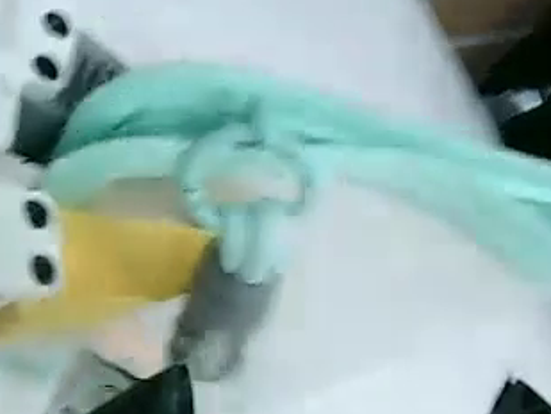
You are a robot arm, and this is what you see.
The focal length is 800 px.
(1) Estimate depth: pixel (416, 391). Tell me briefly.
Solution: Depth: 15.6 inches.
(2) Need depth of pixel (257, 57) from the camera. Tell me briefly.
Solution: Roughly 17.5 inches.
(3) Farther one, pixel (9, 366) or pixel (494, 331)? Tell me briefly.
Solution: The farther one is pixel (494, 331).
